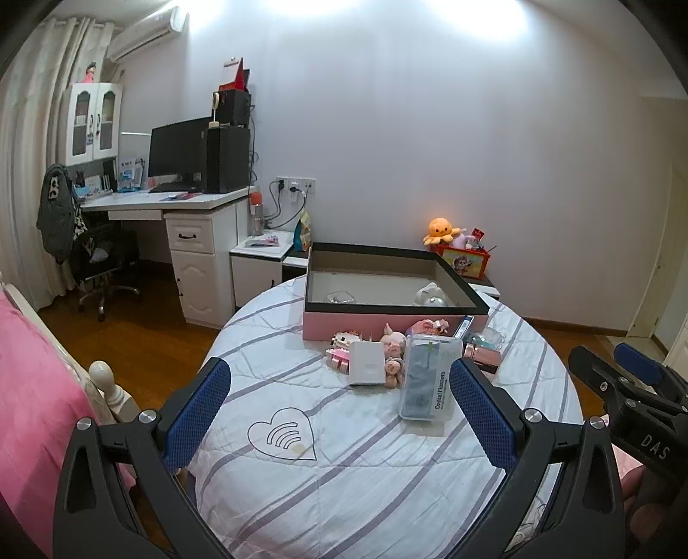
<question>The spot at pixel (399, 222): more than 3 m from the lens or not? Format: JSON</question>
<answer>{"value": false}</answer>
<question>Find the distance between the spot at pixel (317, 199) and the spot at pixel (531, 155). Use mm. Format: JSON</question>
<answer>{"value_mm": 1418}</answer>
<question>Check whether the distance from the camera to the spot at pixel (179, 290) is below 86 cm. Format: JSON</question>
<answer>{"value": false}</answer>
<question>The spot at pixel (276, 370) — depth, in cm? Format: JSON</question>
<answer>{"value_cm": 29.5}</answer>
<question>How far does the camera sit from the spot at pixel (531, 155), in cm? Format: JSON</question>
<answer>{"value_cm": 118.5}</answer>
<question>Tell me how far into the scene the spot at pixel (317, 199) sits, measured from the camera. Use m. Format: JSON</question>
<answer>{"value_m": 1.524}</answer>
